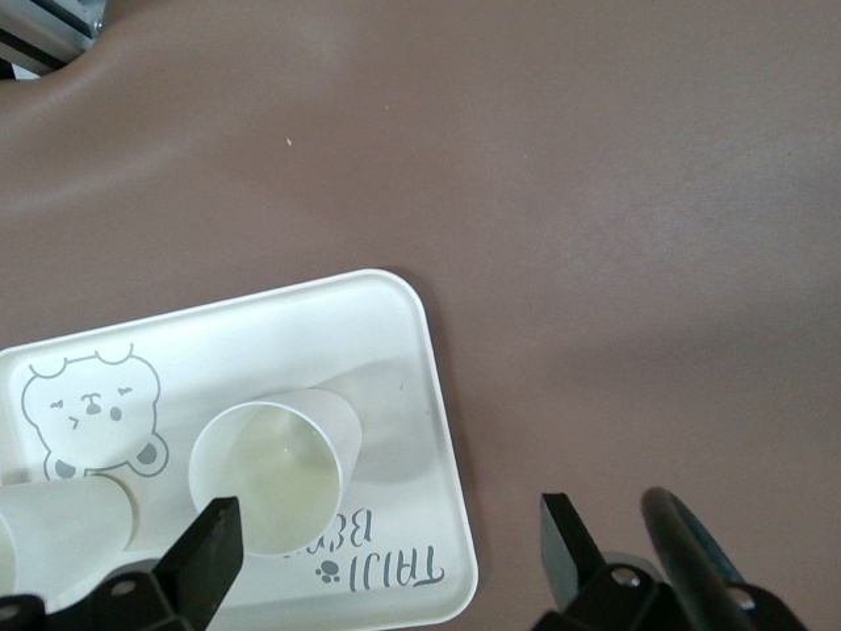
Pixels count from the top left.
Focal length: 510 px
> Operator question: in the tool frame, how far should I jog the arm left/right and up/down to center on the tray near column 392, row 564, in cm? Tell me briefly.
Shift 0.8 cm to the left and 11.5 cm down.
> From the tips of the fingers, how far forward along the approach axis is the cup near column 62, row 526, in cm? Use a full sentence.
For the fingertips to be even with the cup near column 62, row 526, the arm must advance 11.8 cm.
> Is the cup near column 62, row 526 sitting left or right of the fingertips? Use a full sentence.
Compared with the jaws, the cup near column 62, row 526 is off to the left.
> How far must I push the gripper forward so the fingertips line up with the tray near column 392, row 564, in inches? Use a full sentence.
The gripper's remaining advance to be level with the tray near column 392, row 564 is 5.7 in.
